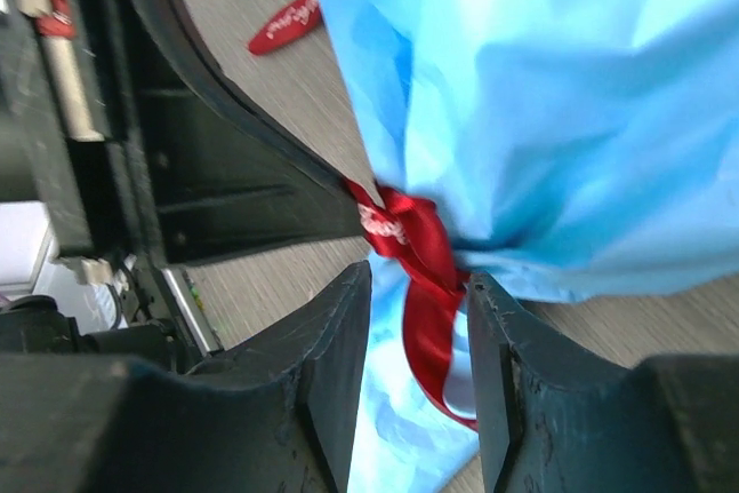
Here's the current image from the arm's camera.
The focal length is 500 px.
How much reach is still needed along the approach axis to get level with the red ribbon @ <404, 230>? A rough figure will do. 0.03 meters
